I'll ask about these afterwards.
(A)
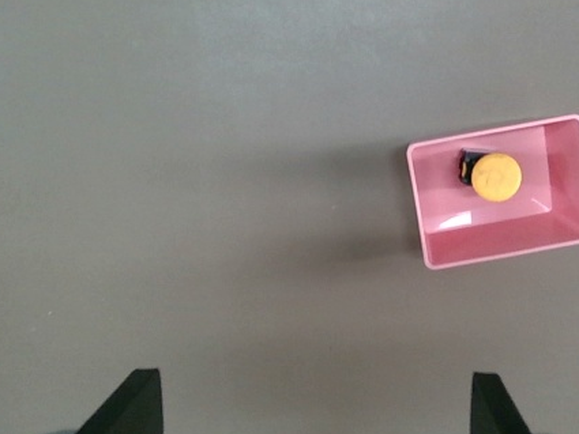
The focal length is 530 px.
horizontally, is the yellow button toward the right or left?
Right.
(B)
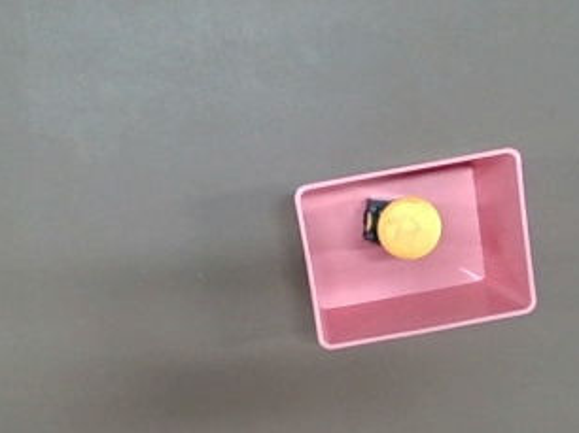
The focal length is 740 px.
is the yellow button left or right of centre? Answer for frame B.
Right.
